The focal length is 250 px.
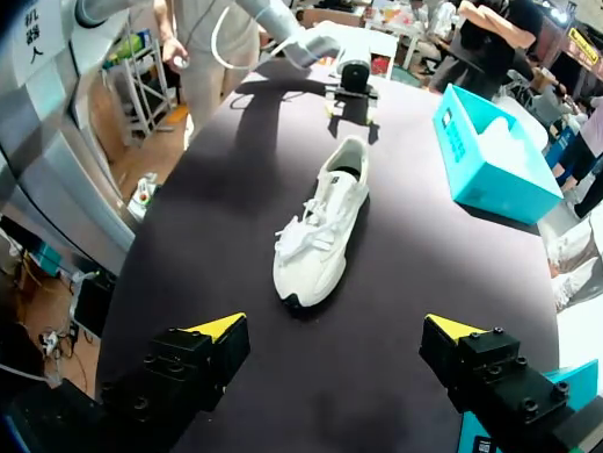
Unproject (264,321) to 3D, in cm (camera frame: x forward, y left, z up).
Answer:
(34.5, 5.8, -14.0)

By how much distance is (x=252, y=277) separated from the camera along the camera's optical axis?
380 mm

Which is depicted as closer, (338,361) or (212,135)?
(338,361)

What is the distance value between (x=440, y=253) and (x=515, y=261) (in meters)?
0.23

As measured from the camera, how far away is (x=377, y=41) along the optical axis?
4.052ft

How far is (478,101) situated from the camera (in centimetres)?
54.4

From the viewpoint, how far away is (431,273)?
0.39m

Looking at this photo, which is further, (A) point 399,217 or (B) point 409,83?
(B) point 409,83

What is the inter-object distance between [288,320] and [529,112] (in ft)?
14.27

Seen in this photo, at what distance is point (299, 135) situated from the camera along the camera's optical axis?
0.56m

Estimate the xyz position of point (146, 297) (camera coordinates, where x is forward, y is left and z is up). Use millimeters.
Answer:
(348, 272, -119)

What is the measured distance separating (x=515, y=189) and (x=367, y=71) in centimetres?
45.1

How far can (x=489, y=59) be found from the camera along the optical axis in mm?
763

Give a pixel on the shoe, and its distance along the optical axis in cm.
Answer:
(320, 224), 34.7 cm

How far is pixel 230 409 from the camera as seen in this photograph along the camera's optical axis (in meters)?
0.27

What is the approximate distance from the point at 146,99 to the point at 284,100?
167.2 cm

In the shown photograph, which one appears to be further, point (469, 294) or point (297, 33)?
point (297, 33)

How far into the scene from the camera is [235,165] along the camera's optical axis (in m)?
0.51
